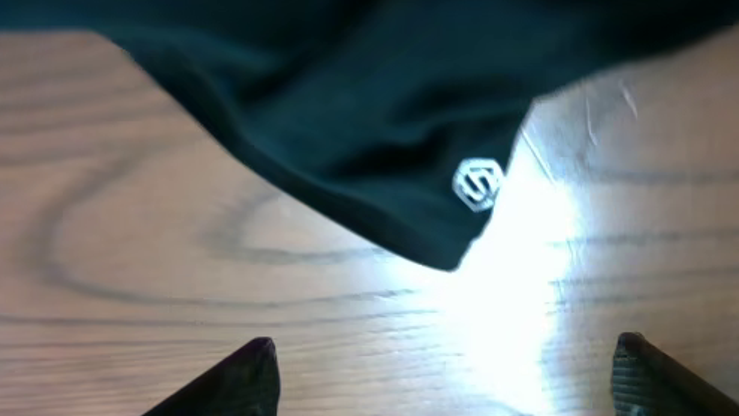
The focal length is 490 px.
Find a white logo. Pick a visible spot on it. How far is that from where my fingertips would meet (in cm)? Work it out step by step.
Where the fingertips would meet: at (440, 374), depth ≈ 9.5 cm
White logo: at (477, 181), depth ≈ 15.7 cm
Ahead = object depth - fingertip depth = 15.7 - 9.5 = 6.2 cm
Right of the fingertips ≈ 1.2 cm
Down from the fingertips ≈ -4.0 cm
Distance = sqrt(ahead^2 + right^2 + down^2) = sqrt(6.2^2 + 1.2^2 + (-4.0)^2) = 7.5 cm
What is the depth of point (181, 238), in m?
0.20
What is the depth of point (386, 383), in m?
0.23
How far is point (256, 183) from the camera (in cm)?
18.4
